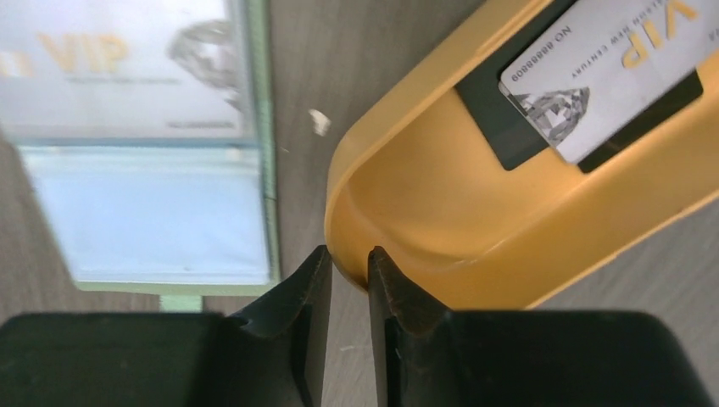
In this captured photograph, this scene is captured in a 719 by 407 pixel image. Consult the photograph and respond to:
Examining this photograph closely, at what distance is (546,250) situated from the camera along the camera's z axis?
0.556 feet

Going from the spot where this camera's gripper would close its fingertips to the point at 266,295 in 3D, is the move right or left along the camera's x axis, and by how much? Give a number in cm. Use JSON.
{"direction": "left", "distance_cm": 1.9}

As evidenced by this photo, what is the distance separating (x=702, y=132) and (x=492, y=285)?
0.10m

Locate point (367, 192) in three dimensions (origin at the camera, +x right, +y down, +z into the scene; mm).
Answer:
(5, -7, 162)

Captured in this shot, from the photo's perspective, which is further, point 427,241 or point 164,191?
point 427,241

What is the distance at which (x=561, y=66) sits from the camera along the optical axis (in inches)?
5.39

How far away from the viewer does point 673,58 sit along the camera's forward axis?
0.451ft

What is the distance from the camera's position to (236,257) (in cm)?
17.3

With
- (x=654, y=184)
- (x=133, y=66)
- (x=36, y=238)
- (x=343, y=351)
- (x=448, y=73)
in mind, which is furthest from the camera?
(x=343, y=351)

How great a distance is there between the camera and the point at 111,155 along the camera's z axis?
5.68 inches

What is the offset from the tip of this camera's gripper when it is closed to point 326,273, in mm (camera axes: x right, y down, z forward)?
(-7, 4, -28)

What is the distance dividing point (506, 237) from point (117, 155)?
0.17 m

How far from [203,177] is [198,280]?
56 mm

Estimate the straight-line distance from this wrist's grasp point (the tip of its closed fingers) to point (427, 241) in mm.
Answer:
46

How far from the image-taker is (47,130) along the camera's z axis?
13.7cm

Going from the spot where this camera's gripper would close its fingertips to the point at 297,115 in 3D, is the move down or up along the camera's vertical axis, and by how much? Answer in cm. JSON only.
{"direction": "up", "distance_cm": 5.6}

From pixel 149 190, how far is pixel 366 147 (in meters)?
0.10

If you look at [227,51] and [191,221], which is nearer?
[227,51]

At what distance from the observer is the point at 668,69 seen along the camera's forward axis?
5.49 inches

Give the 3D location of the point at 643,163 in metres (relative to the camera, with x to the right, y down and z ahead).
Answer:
(0.124, -0.019, 0.156)

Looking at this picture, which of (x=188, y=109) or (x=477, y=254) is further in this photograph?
(x=477, y=254)

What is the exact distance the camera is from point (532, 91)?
14.1 centimetres

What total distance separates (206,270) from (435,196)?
113 mm

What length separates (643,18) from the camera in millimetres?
131

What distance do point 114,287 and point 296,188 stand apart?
10.8 centimetres

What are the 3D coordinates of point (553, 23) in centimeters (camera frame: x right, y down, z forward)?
(7.1, -6.6, 13.0)

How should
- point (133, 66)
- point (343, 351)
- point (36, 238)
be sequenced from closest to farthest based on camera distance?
point (133, 66), point (36, 238), point (343, 351)
